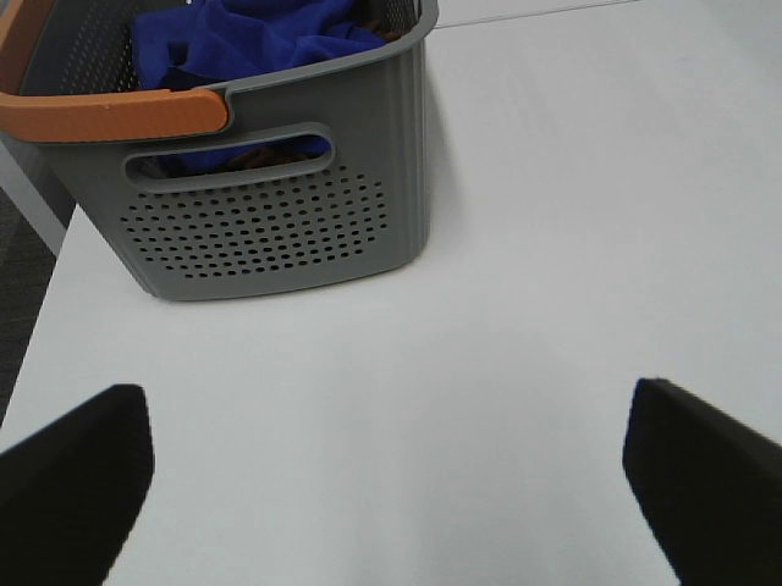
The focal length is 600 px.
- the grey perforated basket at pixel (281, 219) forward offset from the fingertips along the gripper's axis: 27.5cm
